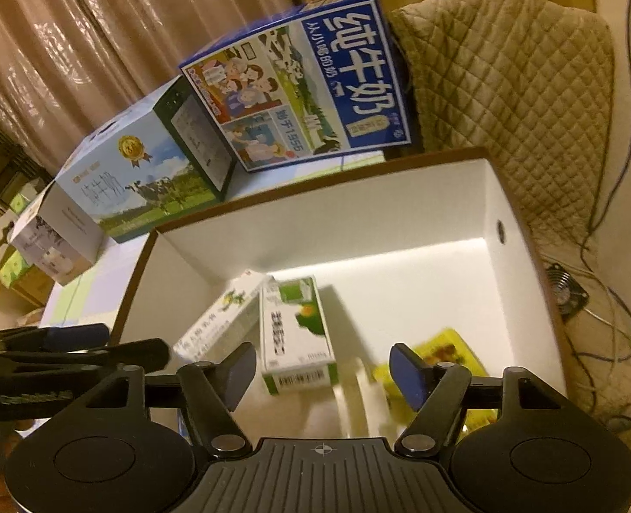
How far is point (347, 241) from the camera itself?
32.5cm

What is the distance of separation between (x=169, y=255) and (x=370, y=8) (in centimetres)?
36.3

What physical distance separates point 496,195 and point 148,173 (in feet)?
1.531

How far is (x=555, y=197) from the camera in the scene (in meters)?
0.515

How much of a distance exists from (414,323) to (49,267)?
28.72 inches

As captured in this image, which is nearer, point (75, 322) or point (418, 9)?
point (418, 9)

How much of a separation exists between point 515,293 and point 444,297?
0.267 ft

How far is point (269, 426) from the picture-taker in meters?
0.264

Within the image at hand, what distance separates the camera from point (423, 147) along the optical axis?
47.0 cm

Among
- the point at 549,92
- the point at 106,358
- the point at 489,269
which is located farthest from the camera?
the point at 549,92

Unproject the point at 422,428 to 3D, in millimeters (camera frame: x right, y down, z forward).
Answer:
(23, 37, 60)

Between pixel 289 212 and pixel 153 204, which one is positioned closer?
pixel 289 212

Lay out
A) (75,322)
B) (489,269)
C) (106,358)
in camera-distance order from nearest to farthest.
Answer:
1. (106,358)
2. (489,269)
3. (75,322)

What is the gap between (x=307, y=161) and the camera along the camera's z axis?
493mm

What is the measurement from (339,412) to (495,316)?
0.161 metres

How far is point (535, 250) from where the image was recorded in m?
0.167

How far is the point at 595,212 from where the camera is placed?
0.507 metres

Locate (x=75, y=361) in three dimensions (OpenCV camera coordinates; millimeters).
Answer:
(-111, 46, 113)

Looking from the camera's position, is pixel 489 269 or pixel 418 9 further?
pixel 418 9

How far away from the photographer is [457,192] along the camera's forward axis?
26.1cm

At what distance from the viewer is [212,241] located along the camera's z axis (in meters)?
0.339

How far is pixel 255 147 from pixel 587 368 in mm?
707

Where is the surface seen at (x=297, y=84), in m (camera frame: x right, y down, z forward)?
(-0.025, -0.226, 0.383)
